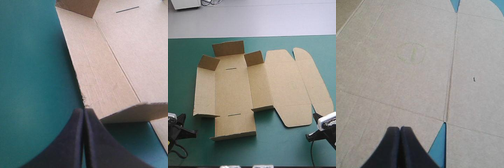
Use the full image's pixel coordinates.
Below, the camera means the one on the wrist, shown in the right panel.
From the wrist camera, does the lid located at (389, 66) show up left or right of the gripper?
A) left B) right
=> A) left
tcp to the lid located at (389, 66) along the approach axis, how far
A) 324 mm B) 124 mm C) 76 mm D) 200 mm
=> D) 200 mm
